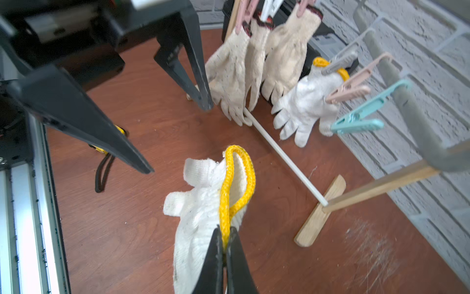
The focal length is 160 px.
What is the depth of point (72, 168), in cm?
30.6
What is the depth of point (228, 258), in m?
0.072
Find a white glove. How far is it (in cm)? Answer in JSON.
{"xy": [302, 106], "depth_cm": 36.0}
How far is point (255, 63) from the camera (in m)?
0.321
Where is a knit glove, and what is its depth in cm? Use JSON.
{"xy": [287, 39], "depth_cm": 35.5}
